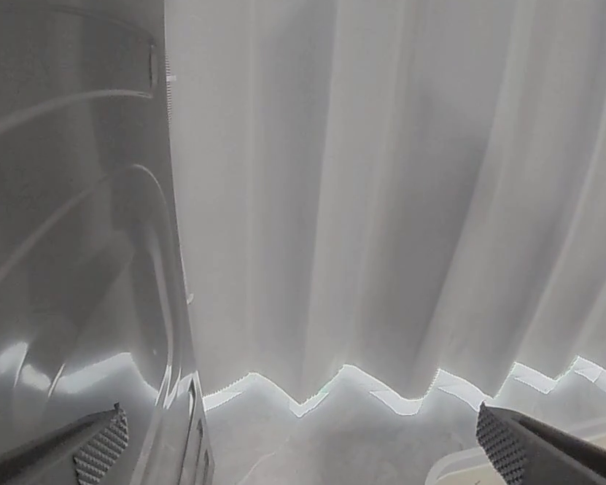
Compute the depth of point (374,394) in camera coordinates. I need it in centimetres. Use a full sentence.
The distance between the lens and point (374,394) is 77.6 centimeters.
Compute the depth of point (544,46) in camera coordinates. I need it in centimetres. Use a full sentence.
The distance between the lens and point (544,46) is 47.4 centimeters.
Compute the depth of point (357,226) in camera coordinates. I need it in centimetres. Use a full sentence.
The distance between the lens and point (357,226) is 61.1 centimeters.
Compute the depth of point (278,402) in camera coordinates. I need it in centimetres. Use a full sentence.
The distance between the lens and point (278,402) is 75.0 centimeters.
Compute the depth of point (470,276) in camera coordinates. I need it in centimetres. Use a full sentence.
The distance between the lens and point (470,276) is 60.4 centimeters.
